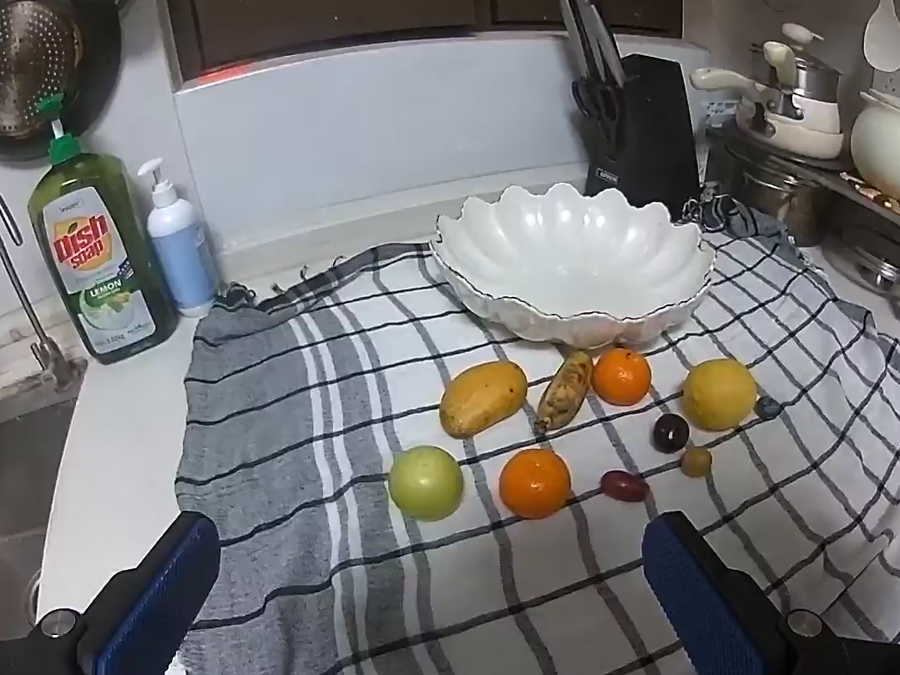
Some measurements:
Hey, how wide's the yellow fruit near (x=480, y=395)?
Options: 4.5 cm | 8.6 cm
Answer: 4.5 cm
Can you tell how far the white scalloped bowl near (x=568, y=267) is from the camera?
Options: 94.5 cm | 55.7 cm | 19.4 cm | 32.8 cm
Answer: 55.7 cm
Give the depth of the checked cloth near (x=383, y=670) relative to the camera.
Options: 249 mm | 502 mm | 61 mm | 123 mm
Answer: 249 mm
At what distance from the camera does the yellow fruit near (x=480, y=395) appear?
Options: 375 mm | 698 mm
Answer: 375 mm
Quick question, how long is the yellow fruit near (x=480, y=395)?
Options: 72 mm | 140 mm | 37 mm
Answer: 72 mm
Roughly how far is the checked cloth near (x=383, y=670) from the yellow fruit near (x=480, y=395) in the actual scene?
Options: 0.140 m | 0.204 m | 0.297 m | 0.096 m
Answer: 0.204 m
